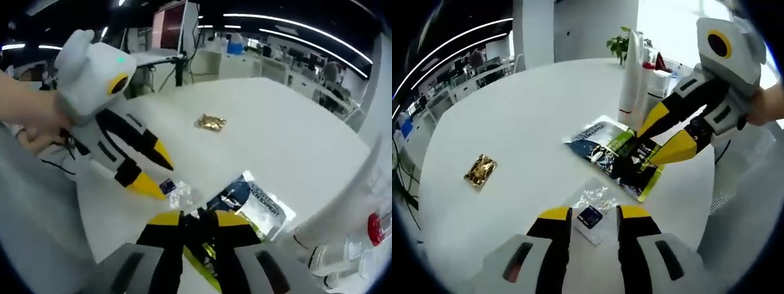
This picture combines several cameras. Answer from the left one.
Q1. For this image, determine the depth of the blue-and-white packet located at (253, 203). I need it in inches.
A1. Roughly 7.3 in.

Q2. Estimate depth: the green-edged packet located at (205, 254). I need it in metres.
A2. Roughly 0.134 m.

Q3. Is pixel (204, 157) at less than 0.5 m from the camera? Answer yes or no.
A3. Yes.

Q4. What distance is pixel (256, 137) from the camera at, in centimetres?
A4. Roughly 31.3 cm.

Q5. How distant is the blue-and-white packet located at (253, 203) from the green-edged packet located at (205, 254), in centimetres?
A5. Roughly 10.1 cm.

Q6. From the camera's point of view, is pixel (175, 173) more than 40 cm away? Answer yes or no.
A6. No.

